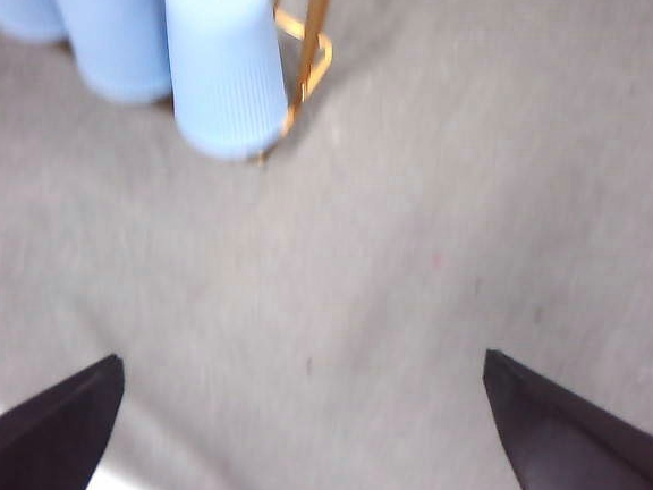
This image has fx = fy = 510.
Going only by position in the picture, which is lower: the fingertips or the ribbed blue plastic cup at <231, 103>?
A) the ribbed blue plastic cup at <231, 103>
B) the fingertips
B

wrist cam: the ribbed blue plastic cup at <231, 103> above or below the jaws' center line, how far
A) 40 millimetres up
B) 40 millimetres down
A

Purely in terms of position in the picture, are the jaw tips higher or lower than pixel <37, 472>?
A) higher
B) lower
A

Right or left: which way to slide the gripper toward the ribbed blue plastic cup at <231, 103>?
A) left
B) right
A

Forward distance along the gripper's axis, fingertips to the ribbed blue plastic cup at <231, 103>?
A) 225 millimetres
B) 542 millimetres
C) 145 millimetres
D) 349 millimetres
A

